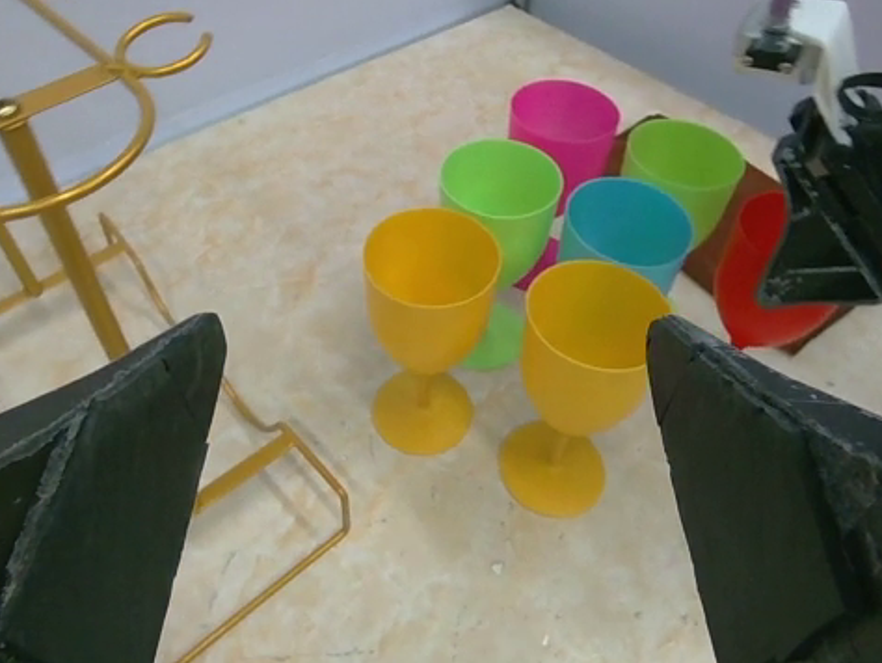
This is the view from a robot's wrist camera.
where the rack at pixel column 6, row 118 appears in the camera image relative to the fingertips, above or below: above
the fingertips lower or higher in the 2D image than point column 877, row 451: higher
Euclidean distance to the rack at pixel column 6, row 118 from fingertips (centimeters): 17.1
